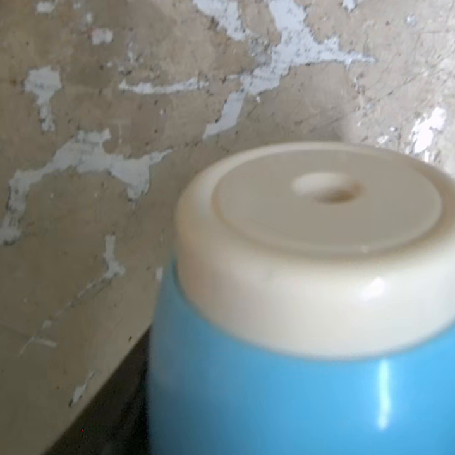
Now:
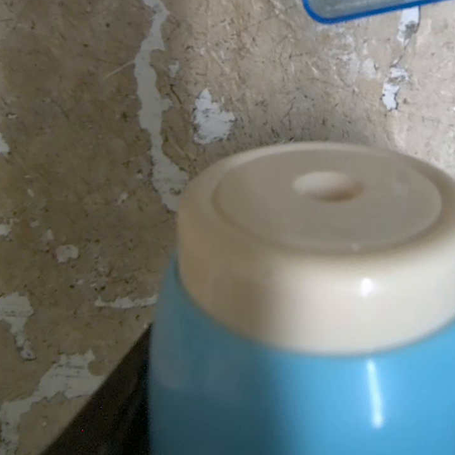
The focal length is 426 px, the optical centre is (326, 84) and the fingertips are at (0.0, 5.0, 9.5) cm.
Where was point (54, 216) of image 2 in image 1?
[96, 1]
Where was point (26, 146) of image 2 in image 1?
out of view
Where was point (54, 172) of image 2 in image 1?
out of view
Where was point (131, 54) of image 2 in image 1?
out of view
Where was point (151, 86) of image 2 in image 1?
out of view
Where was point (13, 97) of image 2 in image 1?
out of view
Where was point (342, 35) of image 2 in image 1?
out of view
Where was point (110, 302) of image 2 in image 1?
[134, 86]
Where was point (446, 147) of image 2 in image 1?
out of view
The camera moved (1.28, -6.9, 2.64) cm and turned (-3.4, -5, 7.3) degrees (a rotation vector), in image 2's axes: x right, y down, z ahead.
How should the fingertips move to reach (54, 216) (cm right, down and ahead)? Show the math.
In image 1: (96, 1)
Lens distortion: small
Corrected for the turn = (96, 1) rotated by (3.4, 5, -7.3) degrees = (130, 5)
Shift in y = 5 - 216 = -211 px
Pixels from centre = 5 - 84 = -79 px
Depth = (focal length * move down - pixels from centre * move ahead) / shift = (426 * (-6.9) - (-79) * 2.64) / (-211) = (-2939.4 - (-208.56)) / (-211) = -2730.84 / (-211) = 12.9 cm
Right of the camera ~ -8.2 cm
Down from the camera ~ 3.7 cm
From the fingertips = (right, down, depth) - fingertips = (-8.2, 3.7, 12.9) - (0.0, 5.0, 9.5) = (-8.2, -1.3, 3.4) cm
Would the fingertips close on that exact spot? no
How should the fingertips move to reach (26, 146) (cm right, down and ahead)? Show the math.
In image 1: out of view, so can't triangulate
Estimated depth ~ 13.6 cm
Right of the camera = (x - centre x) * depth / focal length = (26 - 326) * 13.6 / 426 = -9.6 cm
Down from the camera = (y - centre y) * depth / focal length = (146 - 84) * 13.6 / 426 = 2.0 cm
From the fingertips = (right, down, depth) - fingertips = (-9.6, 2.0, 13.6) - (0.0, 5.0, 9.5) = (-9.6, -3.0, 4.1) cm
Would the fingertips close on that exact spot? no
